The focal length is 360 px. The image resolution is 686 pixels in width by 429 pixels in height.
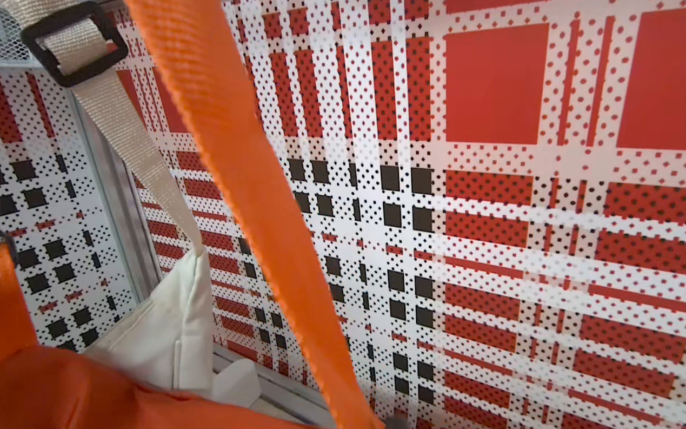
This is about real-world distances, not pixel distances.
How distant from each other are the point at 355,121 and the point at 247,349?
15.71 inches

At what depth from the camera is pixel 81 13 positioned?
210mm

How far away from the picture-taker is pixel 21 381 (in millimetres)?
182

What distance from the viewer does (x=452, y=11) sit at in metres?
0.26

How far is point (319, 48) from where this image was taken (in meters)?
0.33

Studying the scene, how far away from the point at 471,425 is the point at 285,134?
0.35 metres

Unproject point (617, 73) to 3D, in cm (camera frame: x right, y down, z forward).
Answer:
(16.8, -7.9, 21.5)

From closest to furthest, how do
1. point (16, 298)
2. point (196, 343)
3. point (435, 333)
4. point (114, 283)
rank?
point (16, 298)
point (196, 343)
point (435, 333)
point (114, 283)

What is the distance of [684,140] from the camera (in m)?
0.20

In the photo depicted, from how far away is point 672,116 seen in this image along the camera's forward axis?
0.673 feet

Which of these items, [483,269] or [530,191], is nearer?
[530,191]

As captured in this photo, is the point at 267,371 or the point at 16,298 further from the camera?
the point at 267,371

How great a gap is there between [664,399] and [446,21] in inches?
12.41

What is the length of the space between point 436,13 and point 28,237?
56.2cm

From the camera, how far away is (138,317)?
0.26m

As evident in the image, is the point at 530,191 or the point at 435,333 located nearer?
the point at 530,191

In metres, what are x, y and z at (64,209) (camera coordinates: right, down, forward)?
(-0.383, -0.004, 0.539)

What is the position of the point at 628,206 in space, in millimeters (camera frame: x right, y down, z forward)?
(194, -5, 231)

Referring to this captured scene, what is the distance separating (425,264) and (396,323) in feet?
0.27

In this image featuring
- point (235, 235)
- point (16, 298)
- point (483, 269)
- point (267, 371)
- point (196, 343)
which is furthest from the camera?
point (267, 371)

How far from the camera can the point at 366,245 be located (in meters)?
0.38

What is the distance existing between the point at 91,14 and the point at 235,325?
442 millimetres

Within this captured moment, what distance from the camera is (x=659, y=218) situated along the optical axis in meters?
0.22
